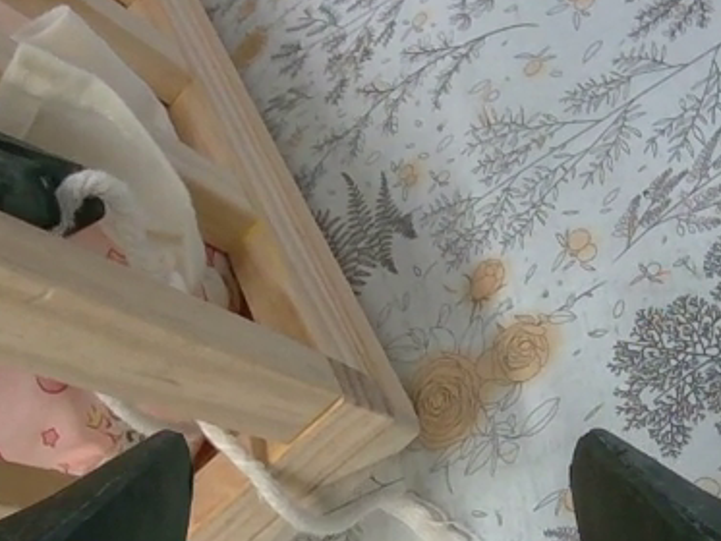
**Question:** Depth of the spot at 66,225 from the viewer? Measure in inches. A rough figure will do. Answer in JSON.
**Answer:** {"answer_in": 8}

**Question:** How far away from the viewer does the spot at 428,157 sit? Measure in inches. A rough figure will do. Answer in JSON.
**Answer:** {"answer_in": 17}

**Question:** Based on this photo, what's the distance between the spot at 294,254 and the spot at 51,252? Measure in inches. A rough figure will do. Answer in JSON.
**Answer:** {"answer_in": 5}

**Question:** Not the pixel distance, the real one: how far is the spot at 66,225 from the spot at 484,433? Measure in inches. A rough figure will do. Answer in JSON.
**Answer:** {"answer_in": 8}

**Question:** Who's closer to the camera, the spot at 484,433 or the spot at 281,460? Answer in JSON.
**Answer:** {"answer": "spot at 281,460"}

